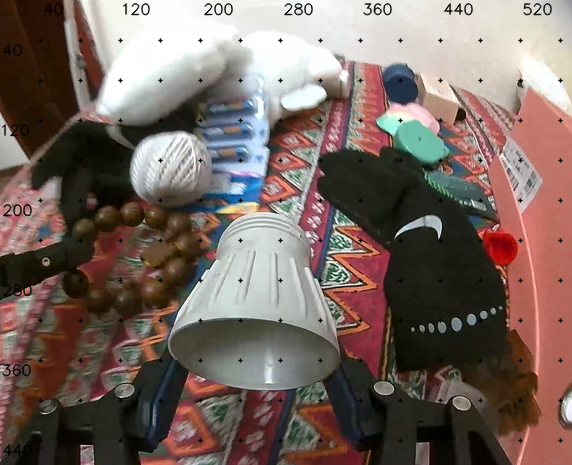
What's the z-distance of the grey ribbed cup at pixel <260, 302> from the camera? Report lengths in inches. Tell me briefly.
About 2.7 inches from the camera.

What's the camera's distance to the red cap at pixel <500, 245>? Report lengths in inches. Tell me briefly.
Close to 7.6 inches.

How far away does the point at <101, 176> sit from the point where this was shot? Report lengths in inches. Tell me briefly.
8.1 inches.

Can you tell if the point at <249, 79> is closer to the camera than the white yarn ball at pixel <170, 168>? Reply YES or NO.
NO

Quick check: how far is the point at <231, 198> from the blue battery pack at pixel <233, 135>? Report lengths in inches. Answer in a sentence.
That's roughly 2.4 inches.

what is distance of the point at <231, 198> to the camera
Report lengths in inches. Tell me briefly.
About 9.3 inches from the camera.

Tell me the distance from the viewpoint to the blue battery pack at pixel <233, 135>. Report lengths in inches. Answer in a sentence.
It's roughly 10.1 inches from the lens.

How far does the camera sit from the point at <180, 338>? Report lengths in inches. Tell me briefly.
Around 3.0 inches.

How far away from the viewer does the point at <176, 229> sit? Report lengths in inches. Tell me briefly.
Estimated at 7.7 inches.

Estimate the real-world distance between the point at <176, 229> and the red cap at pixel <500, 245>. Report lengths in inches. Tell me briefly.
~9.0 inches

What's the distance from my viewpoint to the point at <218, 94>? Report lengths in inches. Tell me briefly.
10.4 inches or so.

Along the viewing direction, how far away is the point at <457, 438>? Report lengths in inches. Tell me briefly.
Somewhere near 2.0 inches.

